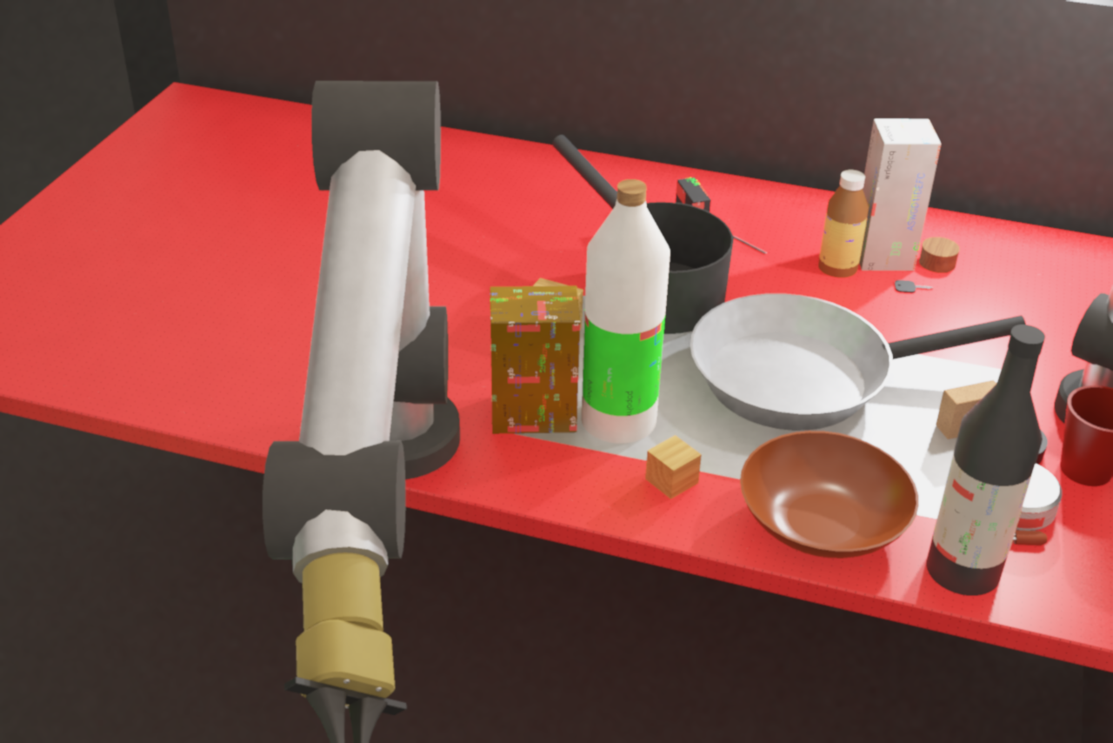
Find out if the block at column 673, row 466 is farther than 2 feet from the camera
yep
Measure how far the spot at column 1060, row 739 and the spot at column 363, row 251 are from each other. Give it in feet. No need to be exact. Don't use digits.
five feet
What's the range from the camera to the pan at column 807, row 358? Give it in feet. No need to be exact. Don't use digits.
six feet
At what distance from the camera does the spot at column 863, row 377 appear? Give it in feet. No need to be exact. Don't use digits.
six feet
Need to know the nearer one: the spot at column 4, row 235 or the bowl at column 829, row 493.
the bowl at column 829, row 493
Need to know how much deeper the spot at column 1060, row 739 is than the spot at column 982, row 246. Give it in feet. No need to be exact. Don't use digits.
one foot
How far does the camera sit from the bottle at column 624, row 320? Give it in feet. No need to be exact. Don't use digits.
five feet
